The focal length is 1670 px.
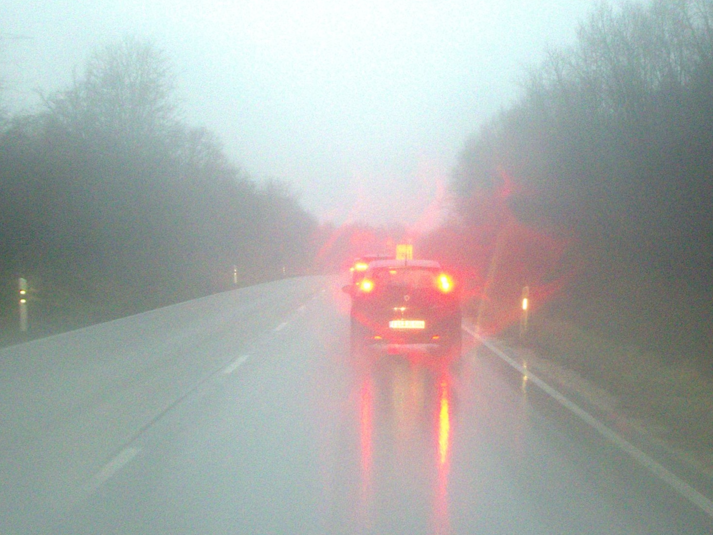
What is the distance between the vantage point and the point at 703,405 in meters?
16.3

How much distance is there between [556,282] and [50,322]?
9.41 metres

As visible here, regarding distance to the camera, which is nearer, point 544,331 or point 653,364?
point 653,364

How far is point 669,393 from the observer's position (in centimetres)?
1846

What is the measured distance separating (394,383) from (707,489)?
38.9ft

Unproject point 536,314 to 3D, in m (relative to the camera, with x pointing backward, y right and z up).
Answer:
(-30.88, 3.33, -0.87)

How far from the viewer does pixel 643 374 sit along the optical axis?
836 inches

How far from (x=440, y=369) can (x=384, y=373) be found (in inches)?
31.8

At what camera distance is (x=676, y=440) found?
14.8 meters

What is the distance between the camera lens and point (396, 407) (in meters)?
23.9

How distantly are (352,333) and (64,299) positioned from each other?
8880mm

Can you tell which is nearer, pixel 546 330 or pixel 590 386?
pixel 590 386

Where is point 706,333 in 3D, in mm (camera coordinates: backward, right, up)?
(-33791, 7126, -1324)

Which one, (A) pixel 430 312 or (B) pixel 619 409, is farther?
(A) pixel 430 312

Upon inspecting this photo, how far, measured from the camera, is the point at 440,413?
23859mm

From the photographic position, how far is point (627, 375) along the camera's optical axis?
20.9 metres

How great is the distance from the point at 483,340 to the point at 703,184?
37.2ft

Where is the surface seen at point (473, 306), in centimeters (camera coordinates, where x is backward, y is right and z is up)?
(-2383, 168, -56)

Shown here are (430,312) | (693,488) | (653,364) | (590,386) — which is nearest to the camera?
(693,488)

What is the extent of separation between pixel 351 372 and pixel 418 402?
105 cm

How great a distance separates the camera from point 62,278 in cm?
3110

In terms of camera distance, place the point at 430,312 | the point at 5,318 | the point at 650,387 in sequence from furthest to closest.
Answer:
the point at 5,318, the point at 430,312, the point at 650,387

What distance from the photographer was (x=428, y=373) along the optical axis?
23.9 m
